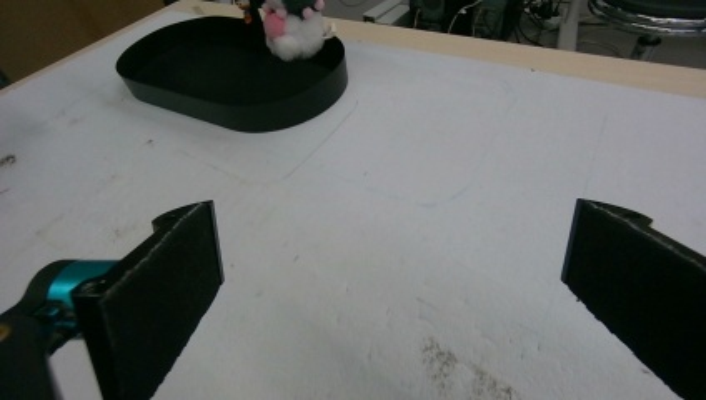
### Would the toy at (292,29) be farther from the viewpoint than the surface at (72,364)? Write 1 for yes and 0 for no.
1

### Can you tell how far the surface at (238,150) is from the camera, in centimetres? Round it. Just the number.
33

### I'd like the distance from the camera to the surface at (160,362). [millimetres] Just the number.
65

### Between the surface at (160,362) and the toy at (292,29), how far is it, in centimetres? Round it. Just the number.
33

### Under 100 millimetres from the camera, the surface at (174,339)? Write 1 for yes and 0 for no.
1

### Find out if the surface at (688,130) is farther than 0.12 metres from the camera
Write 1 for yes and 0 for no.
1

